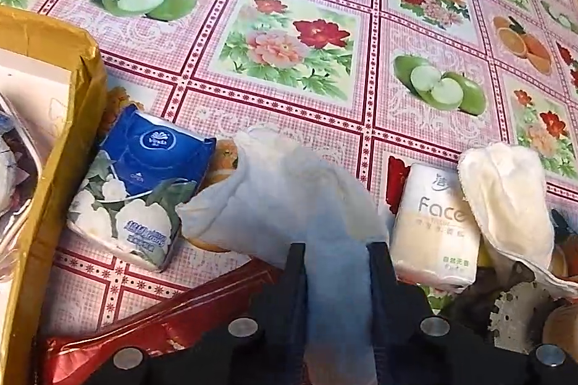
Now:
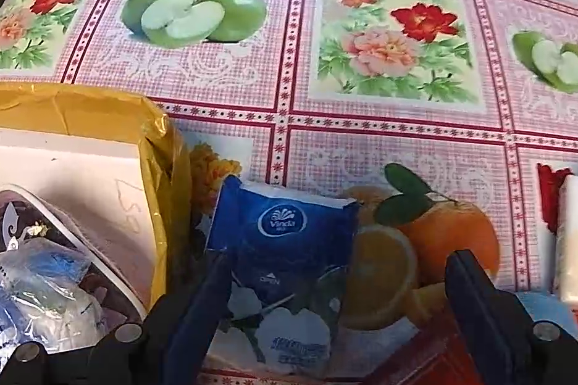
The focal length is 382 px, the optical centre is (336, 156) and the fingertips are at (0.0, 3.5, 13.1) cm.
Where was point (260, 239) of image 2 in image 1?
[138, 149]
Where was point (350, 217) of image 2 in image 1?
[208, 149]
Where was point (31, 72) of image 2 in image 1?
[11, 7]
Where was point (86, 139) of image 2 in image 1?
[37, 61]
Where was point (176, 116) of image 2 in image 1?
[107, 63]
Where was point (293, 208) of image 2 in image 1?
[168, 133]
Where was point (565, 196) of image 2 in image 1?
[407, 181]
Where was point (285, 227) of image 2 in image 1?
[158, 144]
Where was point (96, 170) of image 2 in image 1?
[38, 89]
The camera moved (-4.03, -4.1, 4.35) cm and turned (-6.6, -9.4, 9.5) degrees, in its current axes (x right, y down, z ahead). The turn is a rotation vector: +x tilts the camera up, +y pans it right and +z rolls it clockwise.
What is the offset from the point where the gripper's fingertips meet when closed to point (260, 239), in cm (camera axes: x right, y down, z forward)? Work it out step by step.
In image 1: (138, 149)
Lens distortion: noticeable, but triangulation still works here
With the camera's turn undone = (138, 149) rotated by (6.6, 9.4, -9.5) degrees = (209, 133)
Disparity in y = 133 - 239 = -106 px
Pixels from centre = 133 - 156 = -23 px
Depth = (focal length * move down - pixels from centre * move ahead) / disparity = (382 * (-4.1) - (-23) * 4.35) / (-106) = (-1566.2 - (-100.05)) / (-106) = -1466.15 / (-106) = 13.8 cm
Right of the camera ~ -2.9 cm
Down from the camera ~ 3.1 cm
Offset = (right, down, depth) - fingertips = (-2.9, 3.1, 13.8) - (0.0, 3.5, 13.1) = (-2.9, -0.4, 0.7) cm
Would the fingertips close on that exact spot? maybe
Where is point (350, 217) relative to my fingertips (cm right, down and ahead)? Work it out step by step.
In image 1: (208, 149)
Lens distortion: small
With the camera's turn undone = (208, 149) rotated by (6.6, 9.4, -9.5) degrees = (271, 121)
Disparity in y = 121 - 217 = -96 px
Pixels from centre = 121 - 156 = -35 px
Depth = (focal length * move down - pixels from centre * move ahead) / disparity = (382 * (-4.1) - (-35) * 4.35) / (-96) = (-1566.2 - (-152.25)) / (-96) = -1413.95 / (-96) = 14.7 cm
Right of the camera = (x - centre x) * depth / focal length = (350 - 336) * 14.7 / 382 = 0.5 cm
Down from the camera = (y - centre y) * depth / focal length = (217 - 156) * 14.7 / 382 = 2.3 cm
Offset = (right, down, depth) - fingertips = (0.5, 2.3, 14.7) - (0.0, 3.5, 13.1) = (0.5, -1.2, 1.6) cm
Would the fingertips close on that exact spot? no
